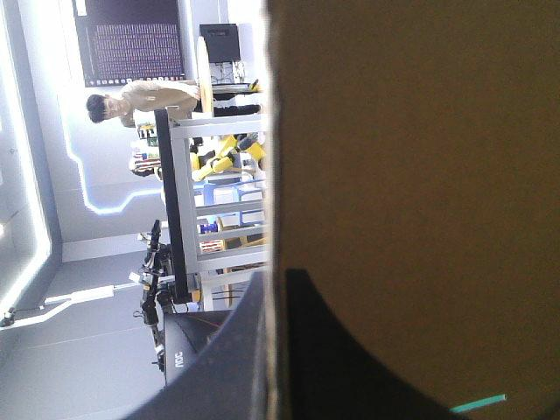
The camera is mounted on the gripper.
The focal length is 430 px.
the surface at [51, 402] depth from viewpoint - 3.09 m
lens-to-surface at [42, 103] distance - 4.44 m
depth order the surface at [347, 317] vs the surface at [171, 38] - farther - The surface at [171, 38]
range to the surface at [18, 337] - 3.59 m
